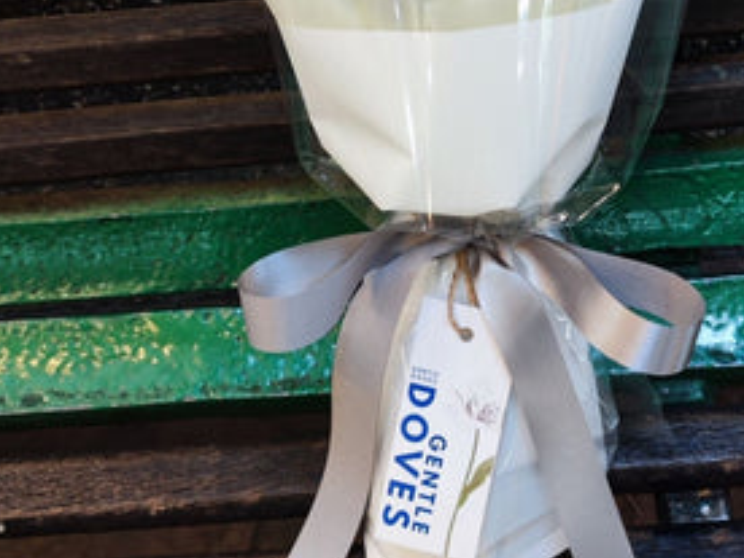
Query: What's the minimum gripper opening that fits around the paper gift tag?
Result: About 42 millimetres.
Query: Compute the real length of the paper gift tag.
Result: About 97 millimetres.
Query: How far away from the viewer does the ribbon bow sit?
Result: About 791 millimetres.
